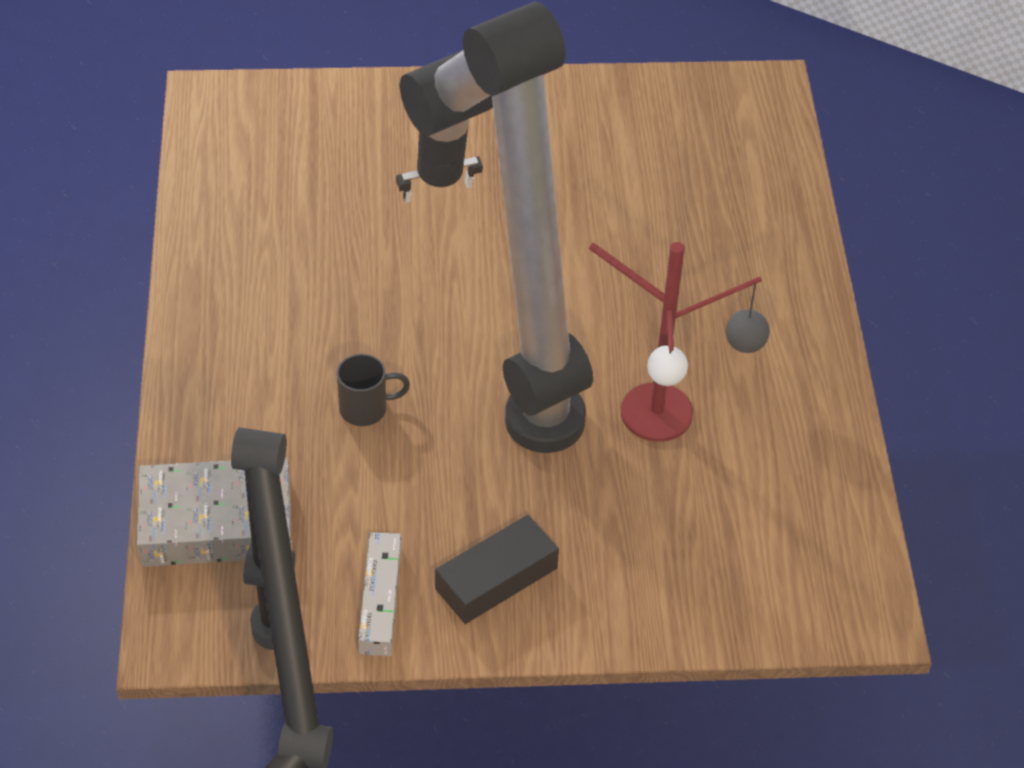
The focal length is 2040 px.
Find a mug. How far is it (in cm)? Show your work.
Position in the image: (365, 389)
Edges: (340, 363), (386, 408)
Span in pixels = √((386 − 340)² + (408 − 363)²) = 64 px
Actual span ≈ 9.9 cm
Distance = focal length × actual span / span in pixels = 2040 × 9.9 / 64 = 315.6 cm
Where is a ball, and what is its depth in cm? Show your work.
Position in the image: (667, 366)
Edges: (653, 379), (681, 352)
Span in pixels = √((681 − 653)² + (379 − 352)²) = 39 px
Actual span ≈ 5.5 cm
Distance = focal length × actual span / span in pixels = 2040 × 5.5 / 39 = 287.7 cm
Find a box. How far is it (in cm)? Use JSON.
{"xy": [380, 594], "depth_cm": 288.0}
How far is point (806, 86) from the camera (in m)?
3.63
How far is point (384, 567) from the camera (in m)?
2.91
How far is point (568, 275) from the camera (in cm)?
332.5
